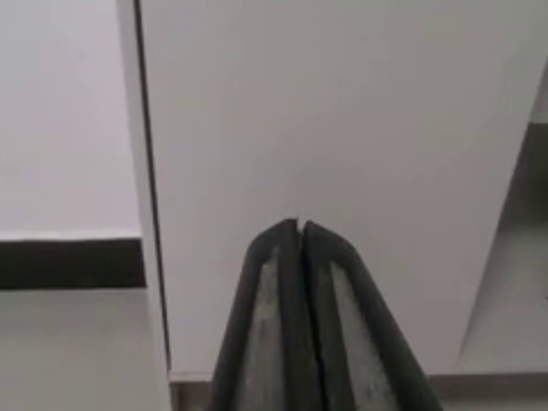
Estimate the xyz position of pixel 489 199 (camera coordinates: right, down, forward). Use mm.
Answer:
(134, -3, 472)

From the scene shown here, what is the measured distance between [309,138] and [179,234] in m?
0.104

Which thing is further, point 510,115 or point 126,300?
point 126,300

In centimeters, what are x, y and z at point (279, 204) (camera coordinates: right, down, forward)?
(0.3, 0.0, 47.5)

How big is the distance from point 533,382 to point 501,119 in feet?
1.145

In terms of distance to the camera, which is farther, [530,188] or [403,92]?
[530,188]

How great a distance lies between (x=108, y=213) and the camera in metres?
0.739

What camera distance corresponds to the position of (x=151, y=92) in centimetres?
41.9

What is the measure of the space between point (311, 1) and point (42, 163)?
0.386 meters

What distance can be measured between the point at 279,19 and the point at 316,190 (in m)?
0.112

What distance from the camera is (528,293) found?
62.4 cm

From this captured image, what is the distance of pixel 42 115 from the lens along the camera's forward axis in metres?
0.676

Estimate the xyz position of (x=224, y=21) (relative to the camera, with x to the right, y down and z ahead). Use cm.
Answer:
(-2.6, -9.6, 40.5)

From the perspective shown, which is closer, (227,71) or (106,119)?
(227,71)

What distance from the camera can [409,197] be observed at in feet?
1.563

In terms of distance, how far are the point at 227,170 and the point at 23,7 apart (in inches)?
11.17

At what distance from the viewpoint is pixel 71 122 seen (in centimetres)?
68.2

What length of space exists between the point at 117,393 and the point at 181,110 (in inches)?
13.92

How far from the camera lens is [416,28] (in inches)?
16.33

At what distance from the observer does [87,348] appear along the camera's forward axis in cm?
71.8

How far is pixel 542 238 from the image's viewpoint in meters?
0.673
